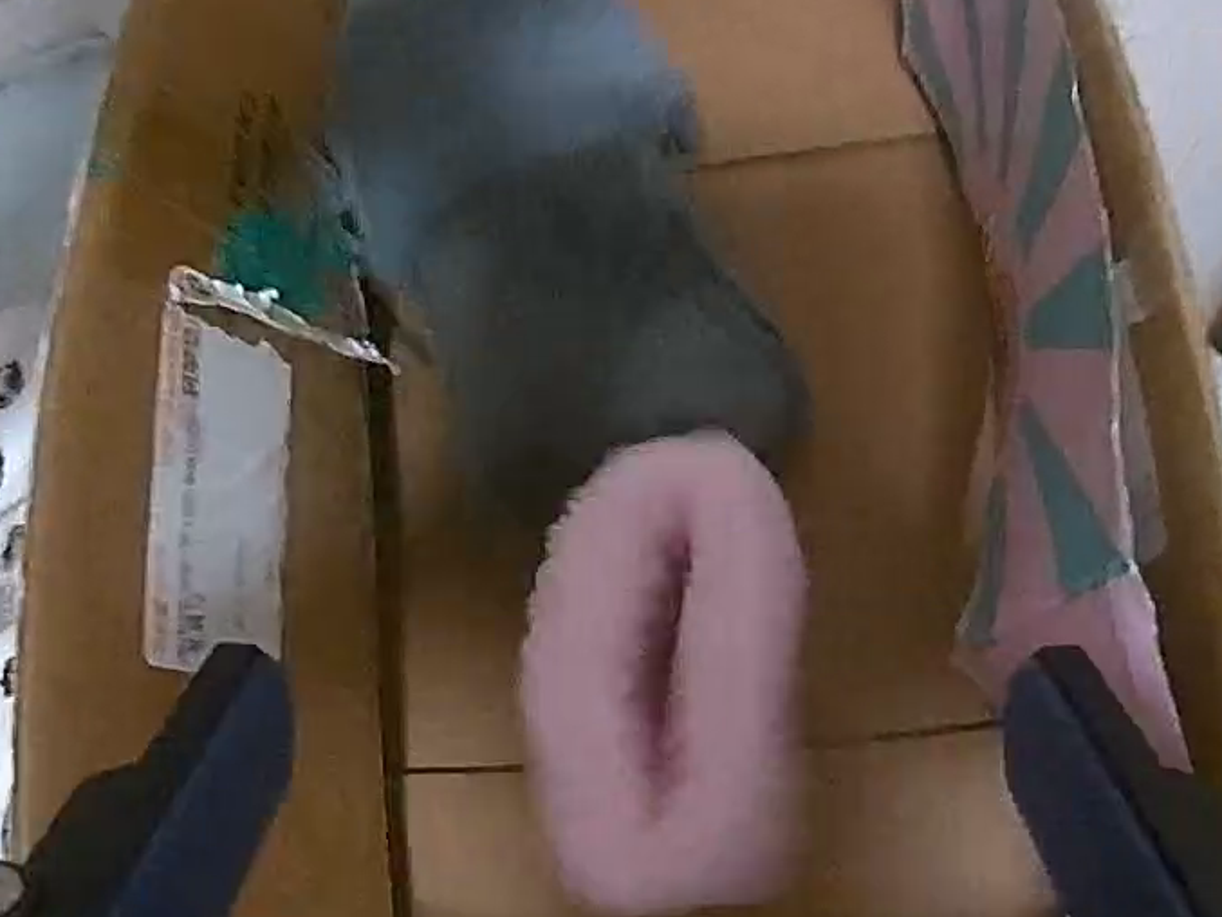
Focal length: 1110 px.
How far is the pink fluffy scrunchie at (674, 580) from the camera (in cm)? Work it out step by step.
Real span ≈ 4.4 cm
Edge pixels: (520, 669), (794, 679)
Span in pixels = √((794 - 520)² + (679 - 669)²) = 274 px
Distance = focal length · real span / span in pixels = 1110 · 4.4 / 274 = 17.8 cm
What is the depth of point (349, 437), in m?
0.216
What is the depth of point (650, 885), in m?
0.158
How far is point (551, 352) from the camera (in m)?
0.192
